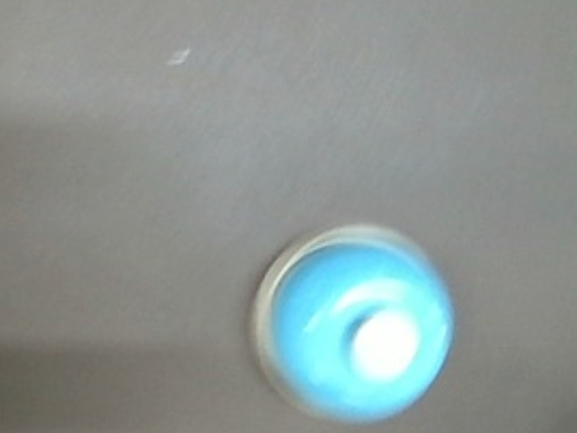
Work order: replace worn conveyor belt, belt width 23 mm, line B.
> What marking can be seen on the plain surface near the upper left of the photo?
a small whitish fleck
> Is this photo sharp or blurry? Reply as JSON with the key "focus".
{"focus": "blurry"}
> What's the range from the camera to the spot at (201, 143)? Measure in inches. Format: JSON
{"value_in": 11.2}
> i need the depth for the bell at (356, 328)
Measure in inches. Format: JSON
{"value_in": 10.3}
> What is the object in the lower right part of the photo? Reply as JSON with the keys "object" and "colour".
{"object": "round dome with a white centre, like a desk bell", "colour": "light blue"}
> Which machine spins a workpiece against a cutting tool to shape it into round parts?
A lathe spins the workpiece while a cutting tool shapes it.
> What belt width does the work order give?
23 mm
> does the spot at (44, 164) sit further than 7 in away from the lens
Format: JSON
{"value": true}
